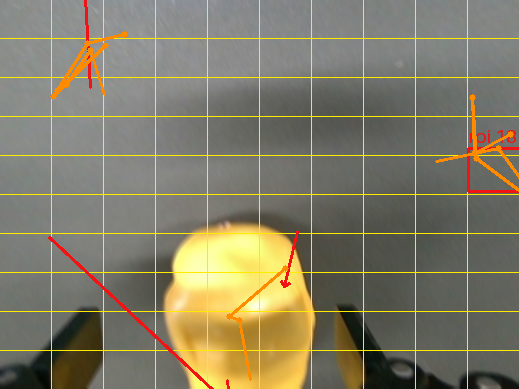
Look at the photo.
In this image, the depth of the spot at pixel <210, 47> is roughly 6.6 inches.
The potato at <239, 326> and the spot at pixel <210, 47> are 4.5 inches apart.
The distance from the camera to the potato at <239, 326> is 5.9 inches.
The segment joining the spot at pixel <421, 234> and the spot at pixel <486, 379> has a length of 4.0 inches.
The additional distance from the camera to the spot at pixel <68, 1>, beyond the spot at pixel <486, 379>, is 2.3 inches.
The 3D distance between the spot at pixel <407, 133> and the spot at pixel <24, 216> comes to 7.2 inches.
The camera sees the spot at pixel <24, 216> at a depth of 7.3 inches.
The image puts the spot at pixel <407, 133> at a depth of 7.2 inches.
